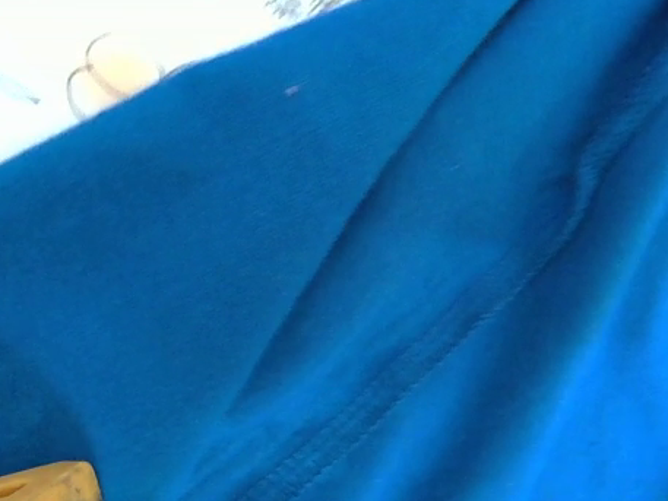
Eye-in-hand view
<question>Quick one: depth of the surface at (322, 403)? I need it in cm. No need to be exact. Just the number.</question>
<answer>11</answer>
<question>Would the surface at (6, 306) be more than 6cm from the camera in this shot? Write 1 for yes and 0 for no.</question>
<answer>1</answer>
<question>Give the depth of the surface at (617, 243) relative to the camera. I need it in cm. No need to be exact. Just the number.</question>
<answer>12</answer>
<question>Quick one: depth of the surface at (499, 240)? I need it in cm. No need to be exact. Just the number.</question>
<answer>12</answer>
